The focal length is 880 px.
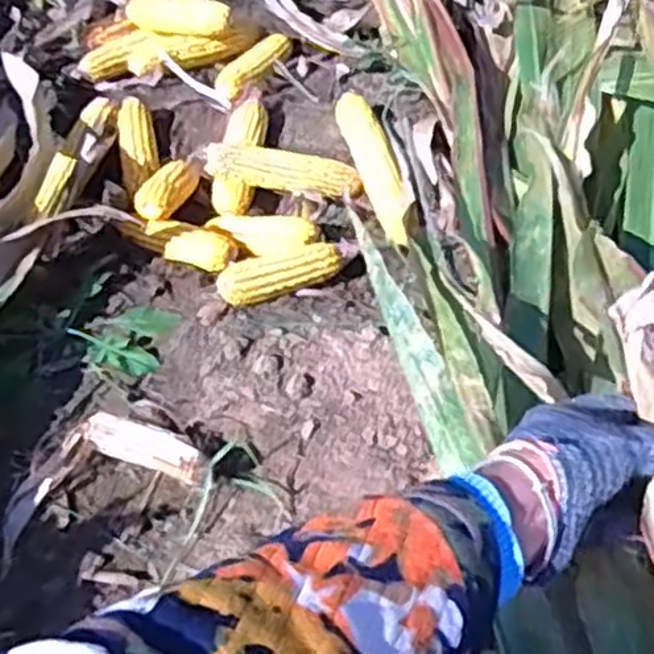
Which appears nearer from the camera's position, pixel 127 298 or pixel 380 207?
pixel 127 298

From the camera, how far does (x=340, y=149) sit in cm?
124.1

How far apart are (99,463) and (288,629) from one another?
66.7 cm

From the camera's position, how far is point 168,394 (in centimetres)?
99.9

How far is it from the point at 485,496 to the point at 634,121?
0.909m

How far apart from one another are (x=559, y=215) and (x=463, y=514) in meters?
0.669

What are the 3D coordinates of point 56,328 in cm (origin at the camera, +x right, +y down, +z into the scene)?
(-31.6, 0.2, 104.3)

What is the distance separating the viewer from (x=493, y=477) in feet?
1.425

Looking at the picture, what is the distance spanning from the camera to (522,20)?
1275 millimetres

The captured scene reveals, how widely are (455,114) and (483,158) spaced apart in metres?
0.094

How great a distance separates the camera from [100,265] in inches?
43.43

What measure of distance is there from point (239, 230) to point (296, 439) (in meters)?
0.360

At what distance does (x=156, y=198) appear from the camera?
3.703 ft

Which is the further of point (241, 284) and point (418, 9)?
point (418, 9)

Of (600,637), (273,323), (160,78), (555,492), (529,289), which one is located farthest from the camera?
(160,78)

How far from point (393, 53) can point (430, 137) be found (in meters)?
0.219

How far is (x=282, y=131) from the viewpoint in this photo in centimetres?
125.0

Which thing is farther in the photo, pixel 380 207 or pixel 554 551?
pixel 380 207

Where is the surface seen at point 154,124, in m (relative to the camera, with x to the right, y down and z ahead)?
(-0.248, -0.293, 1.276)

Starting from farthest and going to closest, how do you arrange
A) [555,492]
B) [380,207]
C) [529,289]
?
[380,207] → [529,289] → [555,492]

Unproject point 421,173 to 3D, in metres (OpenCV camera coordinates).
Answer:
(0.130, -0.211, 1.198)

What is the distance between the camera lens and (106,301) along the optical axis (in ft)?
3.495

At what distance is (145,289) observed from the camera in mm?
1084
